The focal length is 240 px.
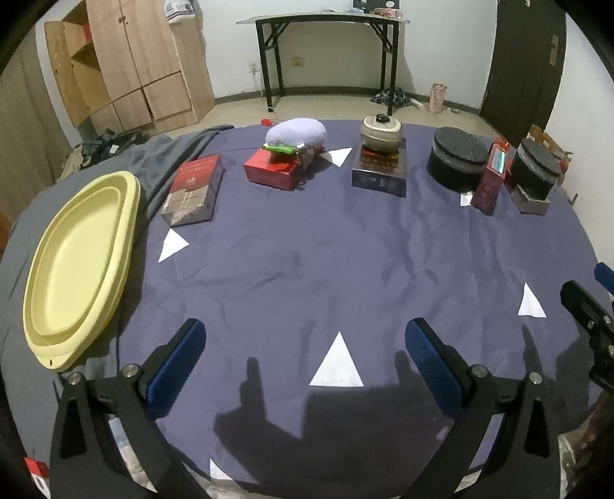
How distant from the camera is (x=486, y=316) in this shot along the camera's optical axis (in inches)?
5.63

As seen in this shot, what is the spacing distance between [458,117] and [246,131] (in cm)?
182.1

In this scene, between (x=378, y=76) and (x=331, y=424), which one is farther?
(x=378, y=76)

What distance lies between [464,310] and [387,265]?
77 millimetres

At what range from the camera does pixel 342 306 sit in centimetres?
16.7

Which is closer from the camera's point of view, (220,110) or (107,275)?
(107,275)

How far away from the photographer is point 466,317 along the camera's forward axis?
146 millimetres

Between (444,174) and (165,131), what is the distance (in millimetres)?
1920

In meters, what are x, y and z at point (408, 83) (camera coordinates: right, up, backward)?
(0.834, 1.323, -1.319)

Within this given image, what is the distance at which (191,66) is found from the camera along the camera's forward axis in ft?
3.695

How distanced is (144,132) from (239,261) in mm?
1949

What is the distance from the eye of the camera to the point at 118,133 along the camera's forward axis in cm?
126.5

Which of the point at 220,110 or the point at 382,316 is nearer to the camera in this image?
the point at 382,316

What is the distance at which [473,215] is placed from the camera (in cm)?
19.9

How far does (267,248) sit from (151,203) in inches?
6.82

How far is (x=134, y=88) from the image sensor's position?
104.3 centimetres

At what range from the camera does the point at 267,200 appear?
0.779 ft

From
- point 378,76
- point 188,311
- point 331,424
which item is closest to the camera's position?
point 331,424

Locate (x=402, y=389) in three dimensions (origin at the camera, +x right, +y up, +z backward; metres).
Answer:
(0.069, -0.092, -0.130)

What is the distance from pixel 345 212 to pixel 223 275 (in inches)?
4.90

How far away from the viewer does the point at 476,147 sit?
0.619ft

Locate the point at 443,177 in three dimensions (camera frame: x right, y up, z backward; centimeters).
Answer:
(15.9, 8.6, -21.8)

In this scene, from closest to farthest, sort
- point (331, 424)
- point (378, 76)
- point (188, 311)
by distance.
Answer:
point (331, 424)
point (188, 311)
point (378, 76)
